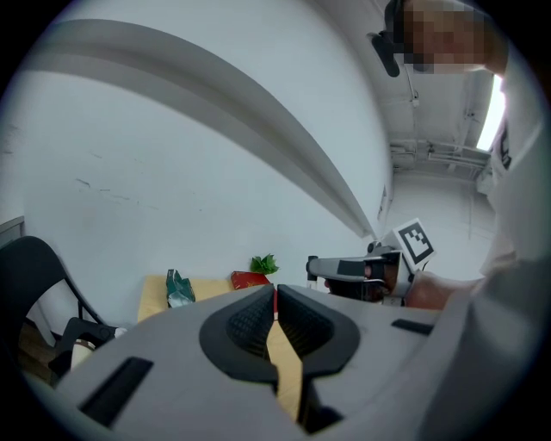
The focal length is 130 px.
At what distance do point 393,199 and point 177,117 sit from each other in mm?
3505

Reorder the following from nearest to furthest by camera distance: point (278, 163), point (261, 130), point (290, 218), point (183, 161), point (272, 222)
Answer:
1. point (183, 161)
2. point (261, 130)
3. point (278, 163)
4. point (272, 222)
5. point (290, 218)

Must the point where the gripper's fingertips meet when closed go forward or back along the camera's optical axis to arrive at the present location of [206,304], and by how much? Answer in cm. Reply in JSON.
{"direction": "back", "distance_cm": 4.2}

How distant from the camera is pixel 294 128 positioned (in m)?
0.48

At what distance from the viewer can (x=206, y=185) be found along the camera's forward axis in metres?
0.45

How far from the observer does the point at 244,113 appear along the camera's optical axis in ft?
1.49

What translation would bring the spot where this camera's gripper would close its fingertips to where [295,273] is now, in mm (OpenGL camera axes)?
(149, -355, -831)

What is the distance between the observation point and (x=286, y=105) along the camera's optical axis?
38.2 centimetres

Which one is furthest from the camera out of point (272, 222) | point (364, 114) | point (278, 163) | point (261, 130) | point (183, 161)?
point (364, 114)

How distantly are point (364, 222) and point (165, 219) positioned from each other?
1.90 meters

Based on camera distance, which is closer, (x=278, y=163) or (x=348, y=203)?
(x=278, y=163)

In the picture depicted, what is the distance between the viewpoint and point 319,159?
649 mm

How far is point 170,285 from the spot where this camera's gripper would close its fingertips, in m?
0.38

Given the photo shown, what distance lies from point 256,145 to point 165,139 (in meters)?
0.36

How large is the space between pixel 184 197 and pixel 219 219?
159 millimetres

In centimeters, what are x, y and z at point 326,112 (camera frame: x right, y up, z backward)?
(26.1, 54.5, -52.1)

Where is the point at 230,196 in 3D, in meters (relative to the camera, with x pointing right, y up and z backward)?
(-0.187, 0.097, -0.520)

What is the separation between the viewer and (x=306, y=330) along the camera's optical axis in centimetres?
6.7

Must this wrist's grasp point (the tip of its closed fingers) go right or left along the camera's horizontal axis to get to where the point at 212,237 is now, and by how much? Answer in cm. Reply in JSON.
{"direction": "left", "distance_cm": 27.1}

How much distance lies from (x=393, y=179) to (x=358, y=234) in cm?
211.2

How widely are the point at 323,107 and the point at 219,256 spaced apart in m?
0.87

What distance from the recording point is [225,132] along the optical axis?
1.439 feet

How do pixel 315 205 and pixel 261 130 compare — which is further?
pixel 315 205

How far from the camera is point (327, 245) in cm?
114.5

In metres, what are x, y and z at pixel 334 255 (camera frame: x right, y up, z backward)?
(0.644, -0.385, -1.312)

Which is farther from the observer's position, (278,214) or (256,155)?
(278,214)

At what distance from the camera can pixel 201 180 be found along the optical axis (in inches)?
17.22
